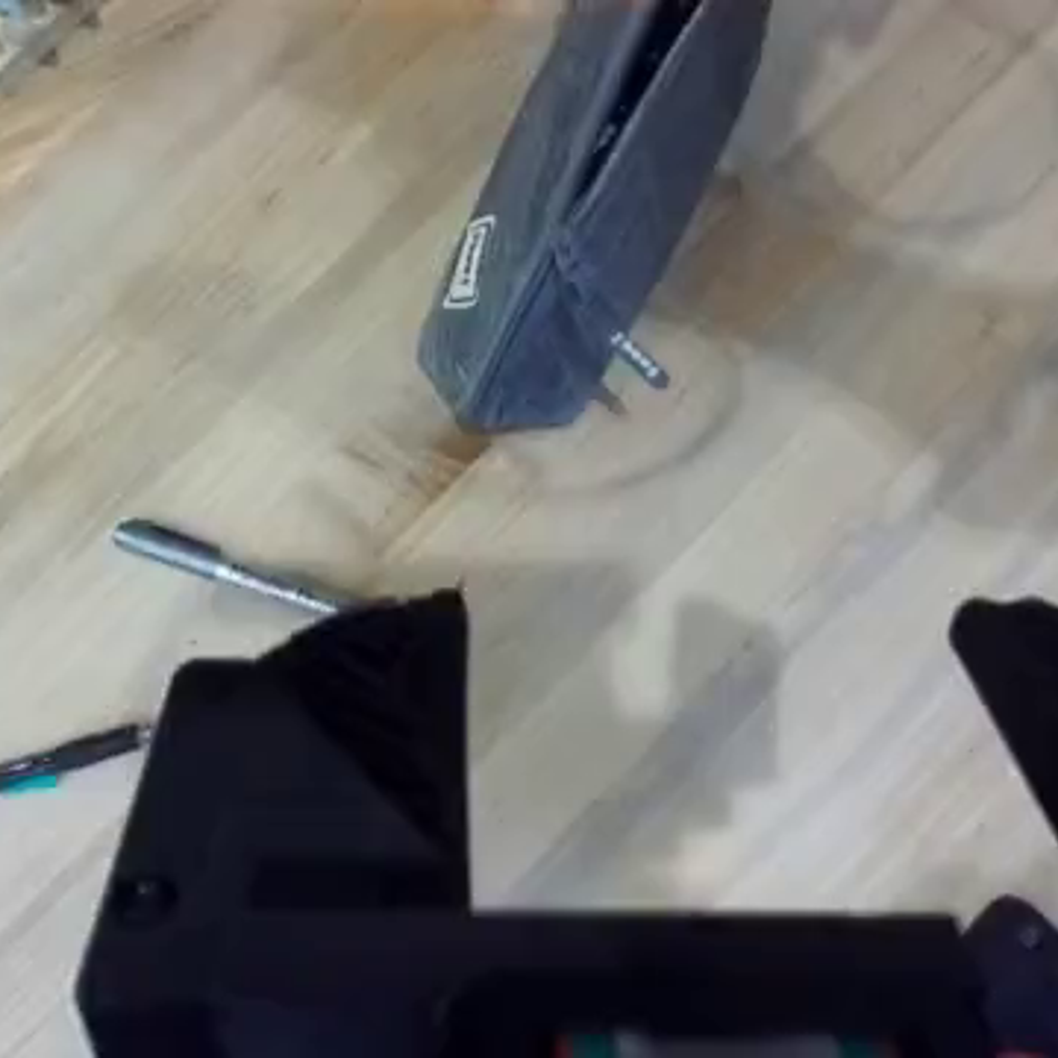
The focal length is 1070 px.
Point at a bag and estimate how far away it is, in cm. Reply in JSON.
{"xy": [645, 74], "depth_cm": 38.5}
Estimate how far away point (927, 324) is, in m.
0.479
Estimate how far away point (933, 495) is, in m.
0.471
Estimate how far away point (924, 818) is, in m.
0.456
